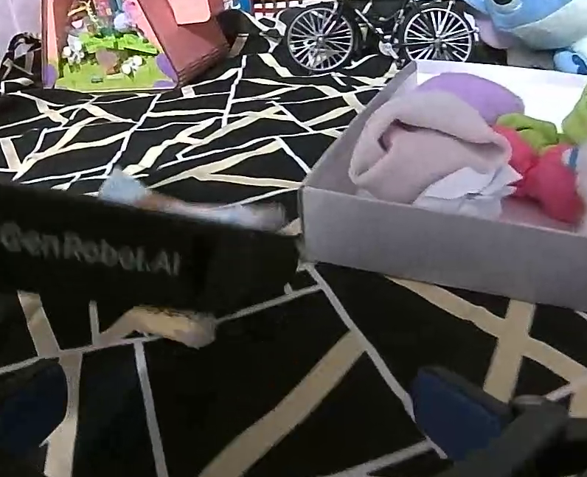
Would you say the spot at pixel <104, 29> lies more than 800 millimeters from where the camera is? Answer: No
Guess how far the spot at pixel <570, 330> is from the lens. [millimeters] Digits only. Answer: 190
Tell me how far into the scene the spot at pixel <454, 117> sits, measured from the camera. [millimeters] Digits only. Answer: 237
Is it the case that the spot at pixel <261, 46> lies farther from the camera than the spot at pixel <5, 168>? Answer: Yes
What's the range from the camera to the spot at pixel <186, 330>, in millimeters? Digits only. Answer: 213
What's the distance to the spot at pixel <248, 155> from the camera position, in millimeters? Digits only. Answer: 348
